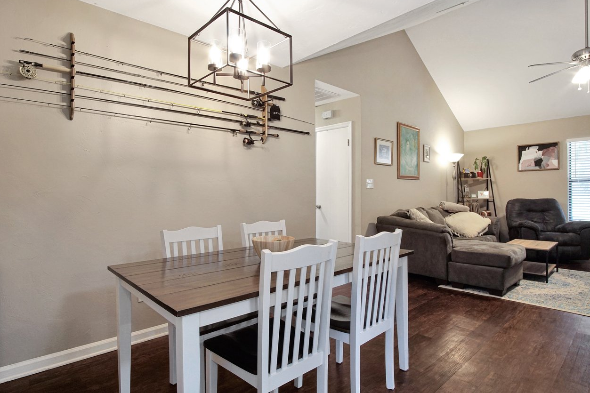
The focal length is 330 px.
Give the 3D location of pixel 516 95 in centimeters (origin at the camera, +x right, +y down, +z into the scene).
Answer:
(357, -163, 526)

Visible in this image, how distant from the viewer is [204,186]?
2.69 m

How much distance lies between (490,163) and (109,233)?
6415mm

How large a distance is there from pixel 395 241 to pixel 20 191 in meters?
2.18

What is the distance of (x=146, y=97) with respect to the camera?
93.5 inches

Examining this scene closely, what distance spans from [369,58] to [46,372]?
14.8ft

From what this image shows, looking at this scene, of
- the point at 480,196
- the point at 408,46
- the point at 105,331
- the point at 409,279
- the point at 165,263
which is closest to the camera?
the point at 165,263

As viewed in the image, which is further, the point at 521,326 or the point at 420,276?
the point at 420,276

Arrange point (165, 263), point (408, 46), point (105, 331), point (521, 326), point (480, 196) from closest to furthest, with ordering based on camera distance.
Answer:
point (165, 263), point (105, 331), point (521, 326), point (408, 46), point (480, 196)

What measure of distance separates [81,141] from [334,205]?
10.0 ft

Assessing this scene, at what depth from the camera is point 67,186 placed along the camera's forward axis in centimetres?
207

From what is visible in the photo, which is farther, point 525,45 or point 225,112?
point 525,45

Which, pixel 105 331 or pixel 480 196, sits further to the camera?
pixel 480 196

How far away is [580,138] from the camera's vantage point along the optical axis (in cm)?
527

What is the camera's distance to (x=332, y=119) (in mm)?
4522

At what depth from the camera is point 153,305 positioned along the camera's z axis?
1.31 metres

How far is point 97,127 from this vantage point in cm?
218

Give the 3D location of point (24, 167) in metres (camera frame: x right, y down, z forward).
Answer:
(-1.60, -0.17, 1.93)

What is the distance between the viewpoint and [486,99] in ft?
18.3

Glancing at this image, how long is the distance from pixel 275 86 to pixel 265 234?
150cm

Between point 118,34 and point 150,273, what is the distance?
174cm

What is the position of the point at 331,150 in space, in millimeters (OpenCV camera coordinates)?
(507, -632, 4517)

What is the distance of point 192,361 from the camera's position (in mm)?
1137
